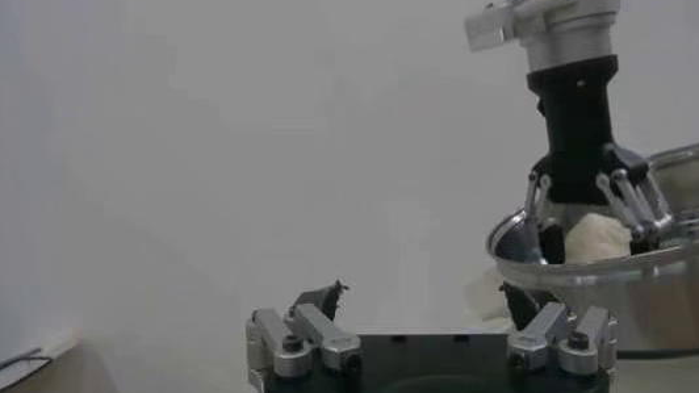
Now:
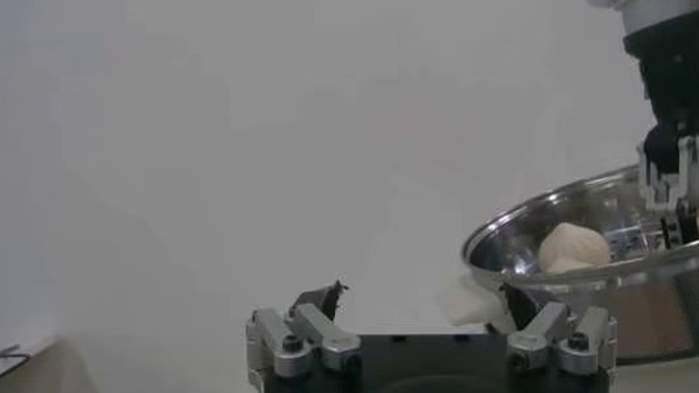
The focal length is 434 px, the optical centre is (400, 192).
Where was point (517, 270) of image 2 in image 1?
[543, 261]
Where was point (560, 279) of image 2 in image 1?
[591, 269]
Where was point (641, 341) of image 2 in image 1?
[681, 333]
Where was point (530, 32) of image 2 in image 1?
hidden
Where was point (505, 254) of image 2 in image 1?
[531, 246]
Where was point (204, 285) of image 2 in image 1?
[221, 285]
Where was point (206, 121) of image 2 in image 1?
[220, 120]
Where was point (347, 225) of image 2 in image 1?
[363, 222]
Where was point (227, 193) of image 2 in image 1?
[242, 192]
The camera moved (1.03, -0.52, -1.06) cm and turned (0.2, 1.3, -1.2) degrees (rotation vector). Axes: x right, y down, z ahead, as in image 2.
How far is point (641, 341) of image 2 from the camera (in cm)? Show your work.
Match in image 1: (681, 333)
Lens distortion: small
Corrected for the turn = (681, 333) rotated by (-0.2, -1.3, 1.2) degrees = (665, 338)
Shift in x = 665 - 641 = 24 px
Pixels from centre = 665 - 400 = 265 px
Depth = (focal length * move right - pixels from centre * move ahead) / shift = (434 * 1.03 - 265 * (-1.06)) / 24 = (447.02 - (-280.9)) / 24 = 727.92 / 24 = 30.3 cm
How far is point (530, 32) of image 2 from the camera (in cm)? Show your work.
Match in image 1: hidden, so can't triangulate
Depth ~ 69.4 cm
